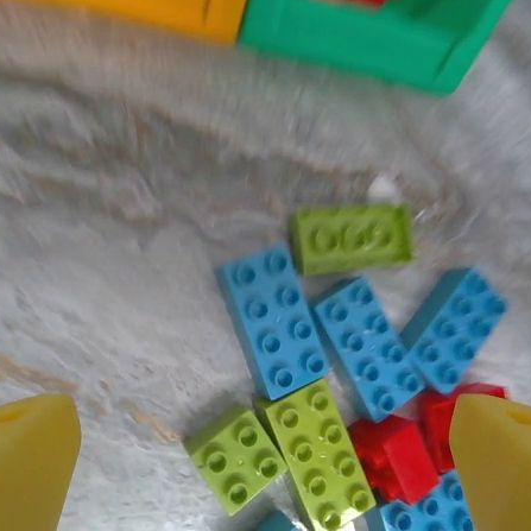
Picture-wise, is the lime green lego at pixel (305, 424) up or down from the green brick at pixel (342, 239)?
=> Down.
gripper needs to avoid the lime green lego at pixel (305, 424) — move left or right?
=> Left.
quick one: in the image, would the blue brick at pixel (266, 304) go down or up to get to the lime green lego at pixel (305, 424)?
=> Down.
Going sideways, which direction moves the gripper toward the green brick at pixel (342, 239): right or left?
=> Right.
